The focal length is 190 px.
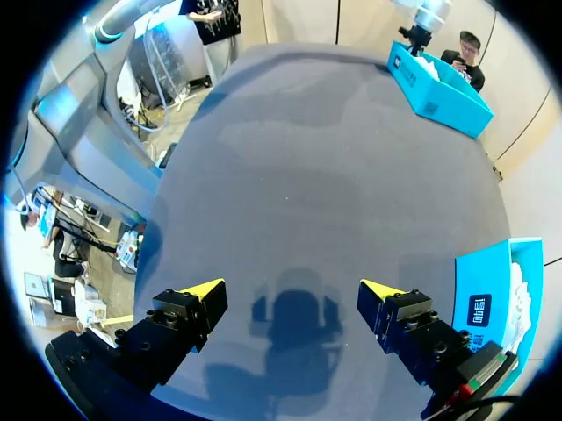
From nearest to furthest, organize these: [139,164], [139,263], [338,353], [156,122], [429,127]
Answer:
1. [338,353]
2. [139,263]
3. [429,127]
4. [139,164]
5. [156,122]

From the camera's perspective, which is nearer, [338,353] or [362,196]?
[338,353]

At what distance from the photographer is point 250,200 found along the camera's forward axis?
315 millimetres

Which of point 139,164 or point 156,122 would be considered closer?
point 139,164

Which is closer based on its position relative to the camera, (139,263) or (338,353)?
(338,353)

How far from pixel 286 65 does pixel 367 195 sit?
1.846 ft

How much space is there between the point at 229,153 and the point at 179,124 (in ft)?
5.989

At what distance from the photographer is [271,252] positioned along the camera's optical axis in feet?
0.926

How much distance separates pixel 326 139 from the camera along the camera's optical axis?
355 millimetres

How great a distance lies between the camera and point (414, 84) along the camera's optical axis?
35.1 cm

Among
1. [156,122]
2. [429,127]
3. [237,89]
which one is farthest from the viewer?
[156,122]

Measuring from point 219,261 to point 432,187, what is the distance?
44.1 cm

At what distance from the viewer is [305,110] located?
39.2 cm

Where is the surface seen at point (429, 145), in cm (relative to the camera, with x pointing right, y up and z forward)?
(34.7, 18.0, 34.9)

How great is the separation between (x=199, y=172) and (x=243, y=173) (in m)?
0.103

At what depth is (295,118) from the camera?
0.383 m

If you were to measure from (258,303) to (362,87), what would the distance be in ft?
2.019

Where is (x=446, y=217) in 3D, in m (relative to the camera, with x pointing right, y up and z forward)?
(0.316, -0.003, 0.284)

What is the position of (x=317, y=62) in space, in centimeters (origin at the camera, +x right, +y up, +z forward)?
(9.0, 56.7, 50.5)

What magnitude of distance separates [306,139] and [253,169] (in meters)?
0.125

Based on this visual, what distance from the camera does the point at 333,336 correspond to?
231 millimetres

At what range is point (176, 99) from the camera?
171.2 cm

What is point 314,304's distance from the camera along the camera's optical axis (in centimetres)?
25.1
